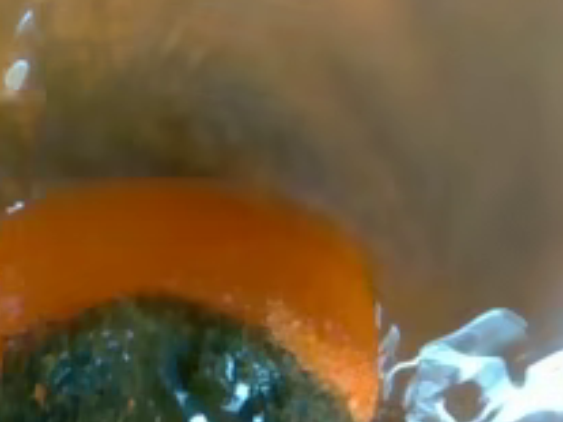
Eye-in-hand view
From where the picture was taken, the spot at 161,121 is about 9 cm away.
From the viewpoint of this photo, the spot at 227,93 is 9 cm away.
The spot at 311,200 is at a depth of 9 cm.
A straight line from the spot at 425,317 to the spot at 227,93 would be 3 cm long.
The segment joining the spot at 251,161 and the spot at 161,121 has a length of 1 cm.
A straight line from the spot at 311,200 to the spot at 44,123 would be 3 cm long.
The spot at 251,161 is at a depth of 9 cm.
